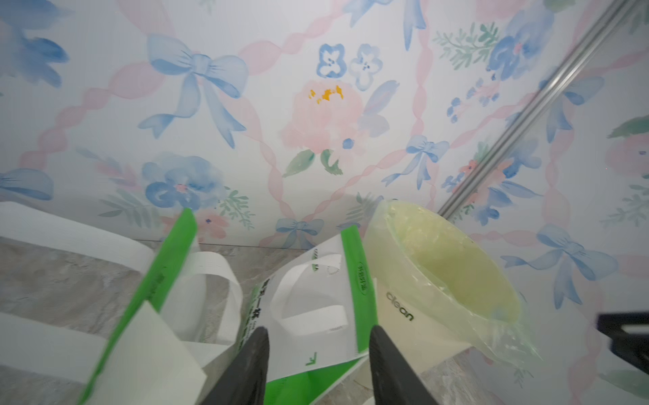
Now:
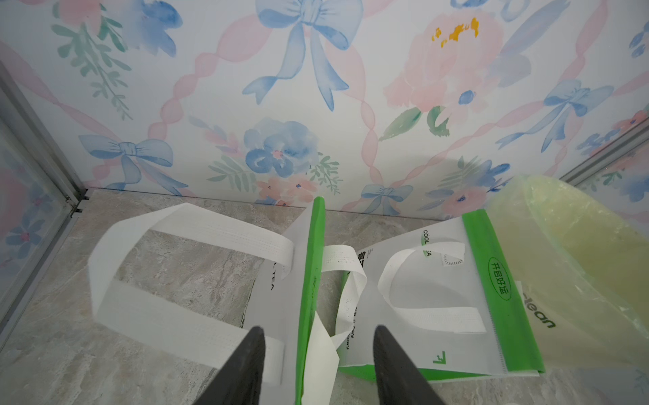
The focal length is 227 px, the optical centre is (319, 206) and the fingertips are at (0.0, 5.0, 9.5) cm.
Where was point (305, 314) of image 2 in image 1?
[133, 304]
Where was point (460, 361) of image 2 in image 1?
[327, 356]
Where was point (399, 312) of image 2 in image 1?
[284, 324]
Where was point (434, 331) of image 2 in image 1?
[310, 335]
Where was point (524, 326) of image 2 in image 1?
[373, 312]
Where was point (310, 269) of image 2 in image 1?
[155, 267]
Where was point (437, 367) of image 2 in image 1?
[308, 368]
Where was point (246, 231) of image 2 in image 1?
[89, 235]
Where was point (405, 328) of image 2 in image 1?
[288, 338]
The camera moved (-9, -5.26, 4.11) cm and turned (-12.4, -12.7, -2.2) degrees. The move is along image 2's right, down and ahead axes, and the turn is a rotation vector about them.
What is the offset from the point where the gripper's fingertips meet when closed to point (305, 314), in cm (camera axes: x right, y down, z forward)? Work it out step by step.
Match in image 1: (133, 304)
Lens distortion: small
Corrected for the turn = (133, 304) rotated by (12.4, 12.7, 2.2) degrees = (211, 236)
Disparity in x = 211 − 305 = -94 px
Pixels from centre = 211 − 319 = -108 px
Depth = (focal length × move right − pixels from centre × move ahead) / disparity = (227 × (-9) − (-108) × 4.11) / (-94) = (-2043 − (-443.88)) / (-94) = -1599.12 / (-94) = 17.0 cm
Right of the camera ≈ -1.0 cm
Down from the camera ≈ 7.6 cm
From the fingertips = (right, down, depth) − fingertips = (-1.0, 7.6, 17.0) − (0.0, 5.0, 9.5) = (-1.0, 2.6, 7.5) cm
Would closing now pinch that exact spot? no
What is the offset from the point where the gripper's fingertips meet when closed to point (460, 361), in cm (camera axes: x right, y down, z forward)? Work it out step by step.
Match in image 1: (327, 356)
Lens distortion: small
Corrected for the turn = (327, 356) rotated by (12.4, 12.7, 2.2) degrees = (371, 297)
Disparity in x = 371 − 460 = -89 px
Pixels from centre = 371 − 319 = 52 px
Depth = (focal length × move right − pixels from centre × move ahead) / disparity = (227 × (-9) − 52 × 4.11) / (-89) = (-2043 − 213.72) / (-89) = -2256.72 / (-89) = 25.4 cm
Right of the camera ≈ 15.9 cm
Down from the camera ≈ 16.3 cm
From the fingertips = (right, down, depth) − fingertips = (15.9, 16.3, 25.4) − (0.0, 5.0, 9.5) = (15.9, 11.3, 15.9) cm
Would closing now pinch that exact spot? no
